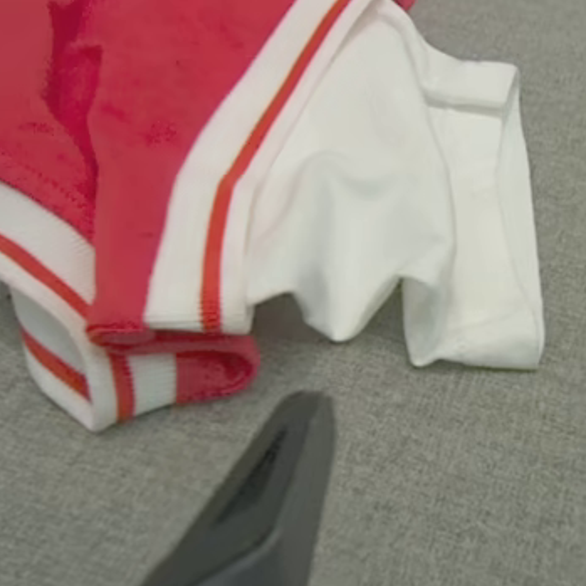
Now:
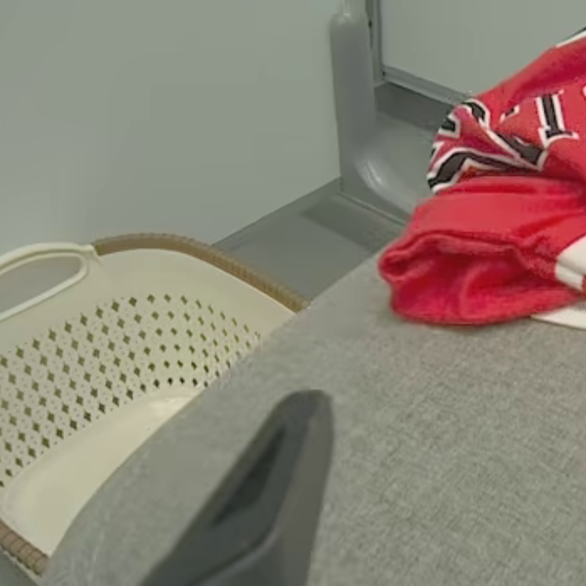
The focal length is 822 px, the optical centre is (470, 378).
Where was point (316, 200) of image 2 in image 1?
out of view
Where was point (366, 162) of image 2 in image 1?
out of view
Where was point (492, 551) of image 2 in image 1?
out of view
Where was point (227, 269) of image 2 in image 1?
out of view
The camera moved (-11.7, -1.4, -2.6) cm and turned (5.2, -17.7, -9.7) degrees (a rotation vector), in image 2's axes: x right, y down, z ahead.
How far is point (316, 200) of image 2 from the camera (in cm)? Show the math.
Same point in image 1: out of view, so can't triangulate
Estimated depth ~ 82.1 cm
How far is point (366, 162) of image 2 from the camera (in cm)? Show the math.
Same point in image 1: out of view, so can't triangulate
Estimated depth ~ 82.2 cm
